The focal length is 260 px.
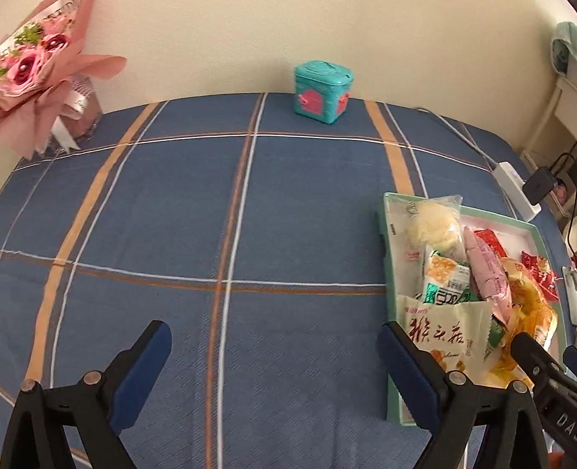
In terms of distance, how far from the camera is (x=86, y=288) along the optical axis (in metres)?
0.219

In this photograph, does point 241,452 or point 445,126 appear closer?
point 241,452

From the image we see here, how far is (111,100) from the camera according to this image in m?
0.418

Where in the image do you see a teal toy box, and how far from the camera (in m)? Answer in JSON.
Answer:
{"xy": [322, 90], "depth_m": 0.343}

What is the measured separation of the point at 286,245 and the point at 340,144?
187mm

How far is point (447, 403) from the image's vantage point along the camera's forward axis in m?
0.055

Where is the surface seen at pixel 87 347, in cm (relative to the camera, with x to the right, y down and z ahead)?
(-20.2, 11.2, 18.5)

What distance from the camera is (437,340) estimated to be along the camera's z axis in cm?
16.7

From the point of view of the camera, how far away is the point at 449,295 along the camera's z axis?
0.669ft

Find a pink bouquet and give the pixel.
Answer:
[38,67]

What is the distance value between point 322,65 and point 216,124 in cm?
19.7

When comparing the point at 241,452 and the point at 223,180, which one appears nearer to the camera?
the point at 241,452

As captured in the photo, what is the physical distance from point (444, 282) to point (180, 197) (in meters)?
0.301

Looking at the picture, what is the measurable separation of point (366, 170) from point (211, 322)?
26.3 cm

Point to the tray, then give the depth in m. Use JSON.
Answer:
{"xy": [394, 400], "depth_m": 0.165}

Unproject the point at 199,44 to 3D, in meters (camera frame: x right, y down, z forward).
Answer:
(-0.155, -0.354, 0.361)

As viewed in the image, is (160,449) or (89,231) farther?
(89,231)

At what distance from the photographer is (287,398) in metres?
0.182

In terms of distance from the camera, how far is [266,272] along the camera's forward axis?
0.245 metres

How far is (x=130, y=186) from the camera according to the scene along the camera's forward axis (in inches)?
11.89
